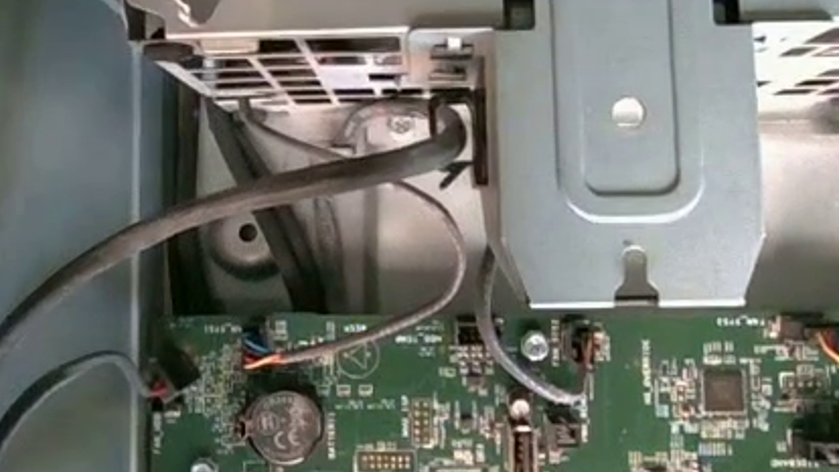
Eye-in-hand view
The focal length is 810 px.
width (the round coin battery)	2.2 cm
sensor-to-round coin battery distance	22.4 cm
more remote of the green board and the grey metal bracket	the green board
